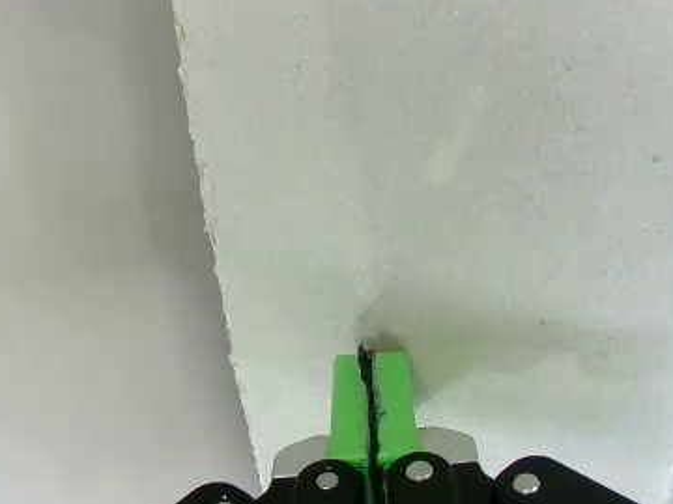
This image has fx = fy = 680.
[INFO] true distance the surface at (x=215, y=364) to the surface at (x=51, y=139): 4.0 in.
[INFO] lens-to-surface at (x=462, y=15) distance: 4.3 in.
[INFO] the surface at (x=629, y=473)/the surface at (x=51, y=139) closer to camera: The surface at (x=629, y=473).
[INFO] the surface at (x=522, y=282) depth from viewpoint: 5.3 in.
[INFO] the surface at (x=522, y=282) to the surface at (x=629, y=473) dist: 2.5 in.
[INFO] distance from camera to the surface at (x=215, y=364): 9.7 in.
